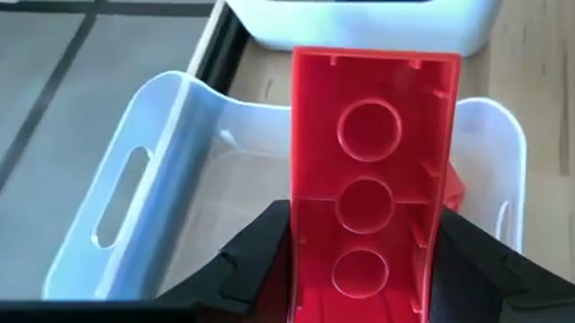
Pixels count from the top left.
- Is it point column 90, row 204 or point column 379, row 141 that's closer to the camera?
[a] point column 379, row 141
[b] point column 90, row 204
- [a] point column 379, row 141
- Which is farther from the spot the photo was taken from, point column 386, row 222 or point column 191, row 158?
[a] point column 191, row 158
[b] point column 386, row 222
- [a] point column 191, row 158
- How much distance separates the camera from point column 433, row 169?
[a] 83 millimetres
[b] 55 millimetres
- [a] 83 millimetres
